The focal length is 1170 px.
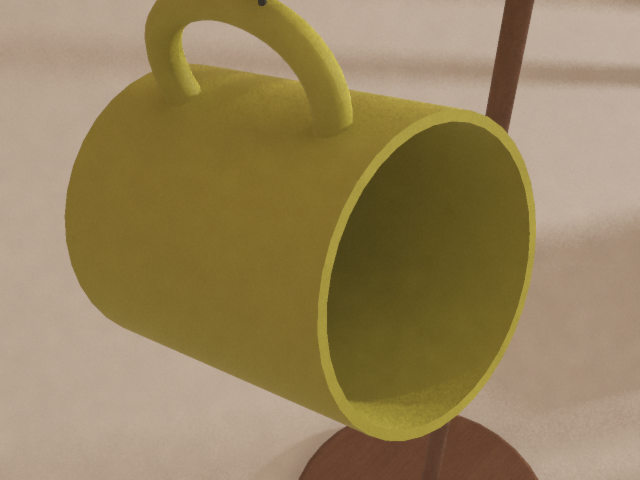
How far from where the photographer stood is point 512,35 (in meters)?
0.40

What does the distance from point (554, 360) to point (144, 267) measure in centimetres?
51.7

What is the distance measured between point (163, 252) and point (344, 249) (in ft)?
0.27

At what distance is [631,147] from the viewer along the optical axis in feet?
2.97

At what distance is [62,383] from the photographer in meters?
0.76

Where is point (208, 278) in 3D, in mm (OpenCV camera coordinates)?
(-28, 10, 292)

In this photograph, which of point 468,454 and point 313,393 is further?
point 468,454

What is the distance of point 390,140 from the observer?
27.2 centimetres

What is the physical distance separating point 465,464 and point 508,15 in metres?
0.39

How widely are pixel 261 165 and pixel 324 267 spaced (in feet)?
0.12

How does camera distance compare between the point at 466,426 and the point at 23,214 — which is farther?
the point at 23,214

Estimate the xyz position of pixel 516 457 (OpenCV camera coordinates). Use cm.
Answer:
(12.0, 13.3, 71.9)

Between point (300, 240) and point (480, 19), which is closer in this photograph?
point (300, 240)

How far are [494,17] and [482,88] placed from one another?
0.09 meters

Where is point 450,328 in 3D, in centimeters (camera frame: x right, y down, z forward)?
(3.7, 2.5, 33.6)

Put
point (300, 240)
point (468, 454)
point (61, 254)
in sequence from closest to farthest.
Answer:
point (300, 240), point (468, 454), point (61, 254)

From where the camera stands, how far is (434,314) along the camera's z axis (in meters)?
0.34

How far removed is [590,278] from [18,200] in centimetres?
41.7

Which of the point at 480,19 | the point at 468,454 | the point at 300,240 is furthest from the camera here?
the point at 480,19

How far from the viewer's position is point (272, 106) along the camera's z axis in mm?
303

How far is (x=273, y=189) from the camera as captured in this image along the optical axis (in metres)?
0.28

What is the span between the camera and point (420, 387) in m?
0.32

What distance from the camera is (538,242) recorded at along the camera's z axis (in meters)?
0.84
